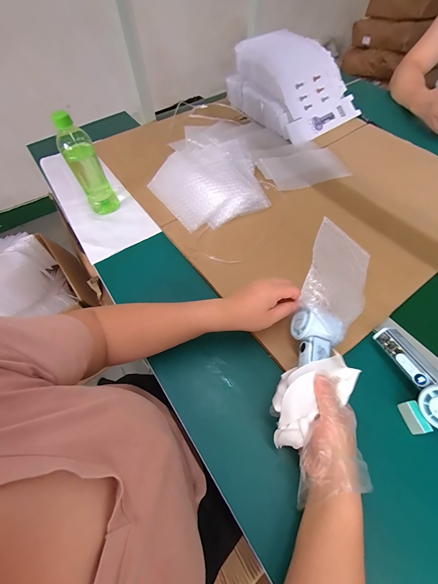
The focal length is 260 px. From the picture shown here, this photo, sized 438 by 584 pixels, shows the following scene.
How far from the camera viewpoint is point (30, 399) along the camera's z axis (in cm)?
19.9

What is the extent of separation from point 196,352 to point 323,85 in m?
0.885

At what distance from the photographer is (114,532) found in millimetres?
204

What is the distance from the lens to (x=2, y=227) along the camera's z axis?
1416mm

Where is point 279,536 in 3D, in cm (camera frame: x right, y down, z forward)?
(7.3, 29.5, 31.4)

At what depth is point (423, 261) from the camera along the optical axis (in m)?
0.536

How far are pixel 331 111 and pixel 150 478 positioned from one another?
3.246 ft

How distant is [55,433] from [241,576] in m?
0.591

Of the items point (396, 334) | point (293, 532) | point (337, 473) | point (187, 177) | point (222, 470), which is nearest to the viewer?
point (337, 473)

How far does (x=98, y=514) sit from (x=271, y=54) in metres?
1.045

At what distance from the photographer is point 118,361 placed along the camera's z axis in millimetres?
388

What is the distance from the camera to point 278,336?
1.438ft

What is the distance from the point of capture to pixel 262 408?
0.395 meters

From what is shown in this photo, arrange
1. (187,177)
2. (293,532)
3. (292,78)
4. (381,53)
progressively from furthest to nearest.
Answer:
(381,53) → (292,78) → (187,177) → (293,532)

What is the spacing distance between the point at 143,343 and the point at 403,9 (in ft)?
7.557

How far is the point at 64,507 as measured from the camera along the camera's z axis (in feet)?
0.616

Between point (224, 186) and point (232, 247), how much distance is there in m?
0.138

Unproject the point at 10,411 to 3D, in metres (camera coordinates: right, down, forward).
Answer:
(-0.147, 0.084, 0.183)

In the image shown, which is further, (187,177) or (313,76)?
(313,76)

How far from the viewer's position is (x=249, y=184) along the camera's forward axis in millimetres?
587

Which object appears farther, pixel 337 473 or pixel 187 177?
pixel 187 177

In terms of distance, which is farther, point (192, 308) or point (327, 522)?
point (192, 308)

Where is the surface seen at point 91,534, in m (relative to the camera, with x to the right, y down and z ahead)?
(-0.096, 0.181, 0.194)
